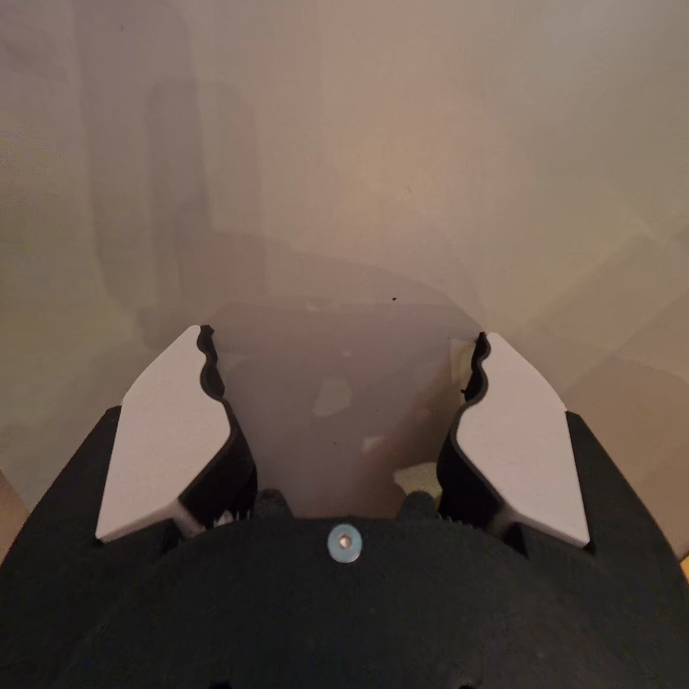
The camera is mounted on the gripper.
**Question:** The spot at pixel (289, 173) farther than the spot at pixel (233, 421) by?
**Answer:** ~6.4 cm

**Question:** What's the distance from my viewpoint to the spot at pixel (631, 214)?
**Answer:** ~14.1 cm

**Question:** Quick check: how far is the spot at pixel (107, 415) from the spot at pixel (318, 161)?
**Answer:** ~13.5 cm

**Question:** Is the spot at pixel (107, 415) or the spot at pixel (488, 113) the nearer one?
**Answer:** the spot at pixel (107, 415)

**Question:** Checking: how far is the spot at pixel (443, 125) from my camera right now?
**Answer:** ~14.1 cm

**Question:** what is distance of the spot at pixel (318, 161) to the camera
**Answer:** ~14.0 cm

